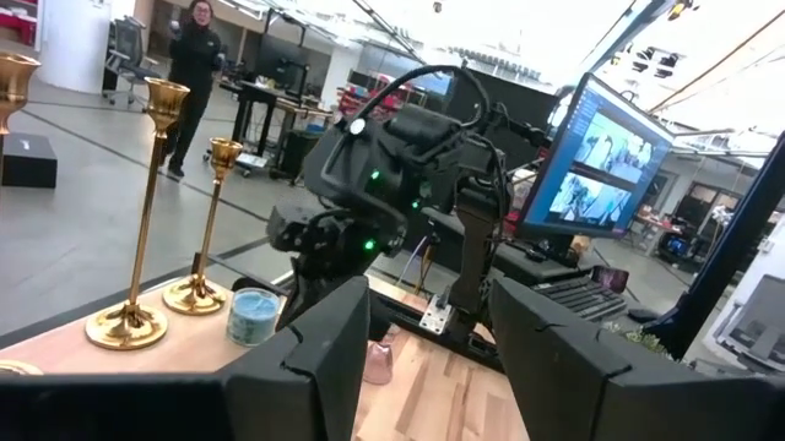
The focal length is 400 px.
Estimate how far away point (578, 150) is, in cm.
113.9
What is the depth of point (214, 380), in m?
0.035
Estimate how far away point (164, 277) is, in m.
1.977
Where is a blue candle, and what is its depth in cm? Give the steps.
Location: (254, 301)
Opposite edges: (246, 346), (259, 290)
Size in the image = √((259 − 246)² + (346 − 290)²) = 57 px
Real size ≈ 6.3 cm
Distance from the camera = focal length × real size / size in the image = 400 × 6.3 / 57 = 44.2 cm
